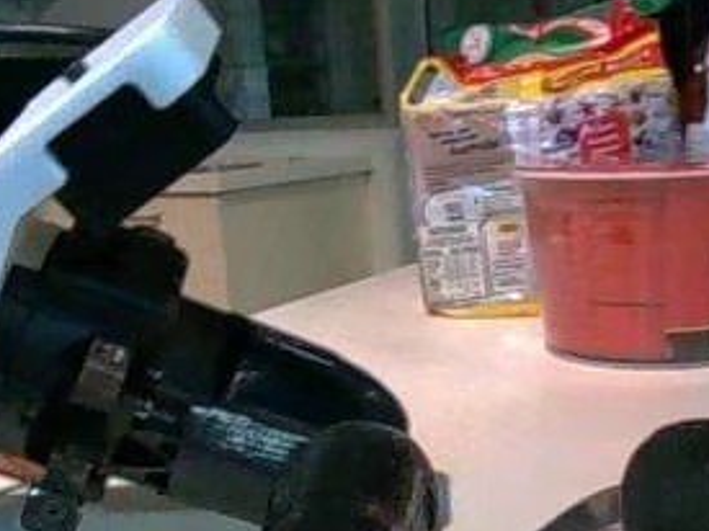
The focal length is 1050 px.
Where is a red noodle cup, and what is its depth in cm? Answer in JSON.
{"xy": [661, 256], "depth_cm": 42.9}
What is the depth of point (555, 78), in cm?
55.7
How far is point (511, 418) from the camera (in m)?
0.389
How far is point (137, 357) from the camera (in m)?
0.228
